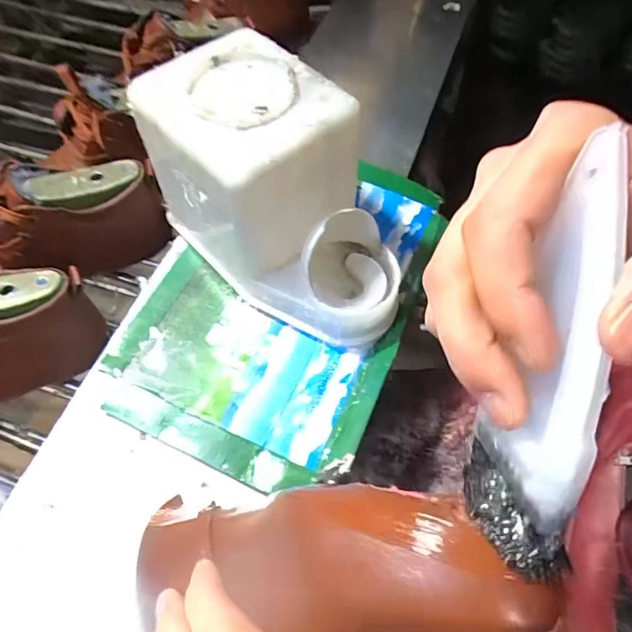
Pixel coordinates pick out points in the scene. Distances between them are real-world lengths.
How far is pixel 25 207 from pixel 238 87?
229mm

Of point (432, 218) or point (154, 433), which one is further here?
point (432, 218)

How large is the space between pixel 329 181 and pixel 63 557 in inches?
13.88

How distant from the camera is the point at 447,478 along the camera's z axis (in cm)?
46.9

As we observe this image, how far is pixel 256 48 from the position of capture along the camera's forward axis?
379mm

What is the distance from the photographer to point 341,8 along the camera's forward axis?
82.5 centimetres

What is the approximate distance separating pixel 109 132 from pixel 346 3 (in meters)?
0.557

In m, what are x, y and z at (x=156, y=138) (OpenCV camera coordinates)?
(-0.129, -0.144, 0.373)

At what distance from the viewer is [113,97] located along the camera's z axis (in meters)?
0.505

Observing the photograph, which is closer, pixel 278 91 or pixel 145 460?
pixel 278 91

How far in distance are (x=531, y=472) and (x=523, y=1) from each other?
1.016 meters

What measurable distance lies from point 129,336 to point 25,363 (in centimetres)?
9.6

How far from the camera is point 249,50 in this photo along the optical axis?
37.8cm

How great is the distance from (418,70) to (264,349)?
0.921 m

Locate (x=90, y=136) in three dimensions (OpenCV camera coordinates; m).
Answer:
(-0.247, -0.197, 0.505)

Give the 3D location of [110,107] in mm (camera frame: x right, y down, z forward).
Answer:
(-220, -223, 492)

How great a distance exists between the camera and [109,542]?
360mm

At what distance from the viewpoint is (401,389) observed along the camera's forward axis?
0.517 meters

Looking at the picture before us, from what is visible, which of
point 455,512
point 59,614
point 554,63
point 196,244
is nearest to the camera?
point 455,512

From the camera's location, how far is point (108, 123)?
49.1cm

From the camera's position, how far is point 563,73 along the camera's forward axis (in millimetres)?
838

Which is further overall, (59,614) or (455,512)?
(59,614)

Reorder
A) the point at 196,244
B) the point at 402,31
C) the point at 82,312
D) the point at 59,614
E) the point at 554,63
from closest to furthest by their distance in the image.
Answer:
the point at 59,614 → the point at 82,312 → the point at 196,244 → the point at 554,63 → the point at 402,31
